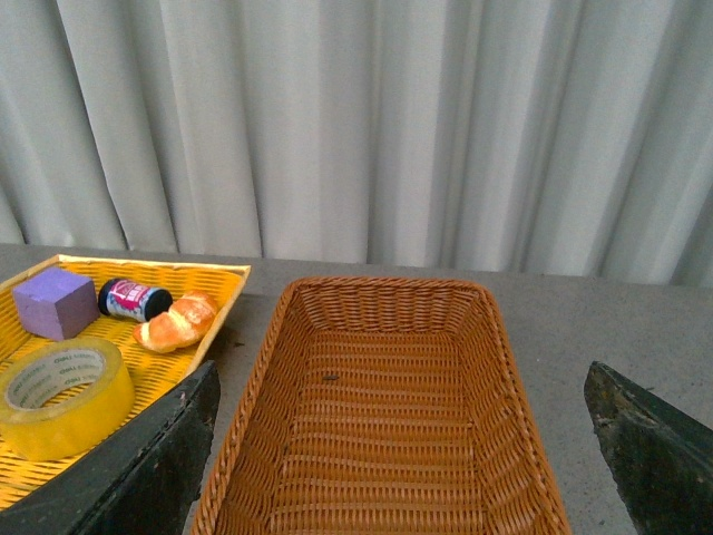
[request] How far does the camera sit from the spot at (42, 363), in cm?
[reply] Its depth is about 43.0 cm.
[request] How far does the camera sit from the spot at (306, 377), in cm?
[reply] Its depth is about 47.1 cm.
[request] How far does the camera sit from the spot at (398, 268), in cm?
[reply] Its depth is about 70.9 cm.
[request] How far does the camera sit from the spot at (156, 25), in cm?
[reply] Its depth is about 56.8 cm.
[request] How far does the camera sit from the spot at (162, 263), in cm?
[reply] Its depth is about 58.6 cm.
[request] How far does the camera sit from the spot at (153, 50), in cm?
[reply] Its depth is about 59.0 cm.
